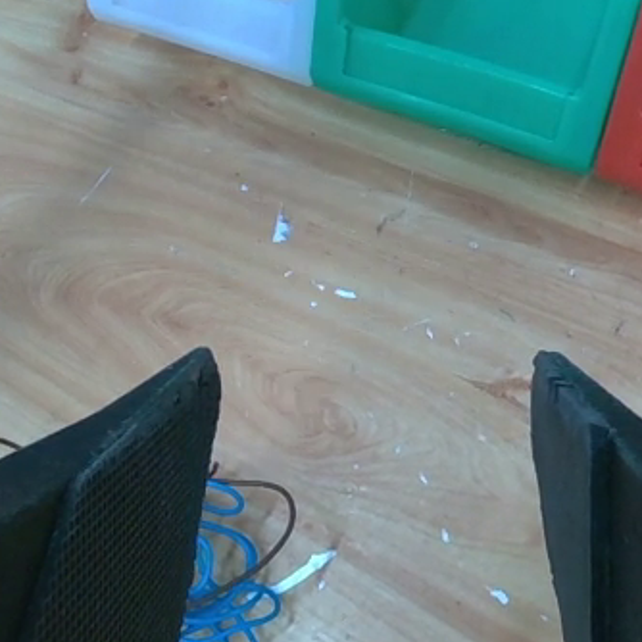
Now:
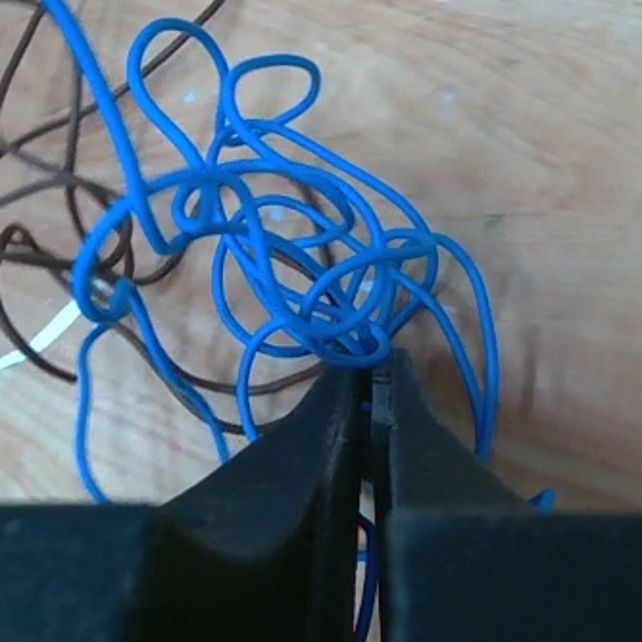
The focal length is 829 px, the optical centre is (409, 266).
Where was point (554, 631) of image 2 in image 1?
on the gripper
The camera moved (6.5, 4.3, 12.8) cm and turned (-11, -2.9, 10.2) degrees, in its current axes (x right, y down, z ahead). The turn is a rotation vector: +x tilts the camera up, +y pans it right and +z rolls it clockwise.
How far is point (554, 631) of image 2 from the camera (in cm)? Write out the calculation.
Same point in image 1: it moves with the camera, so can't triangulate
Depth ~ 3.1 cm
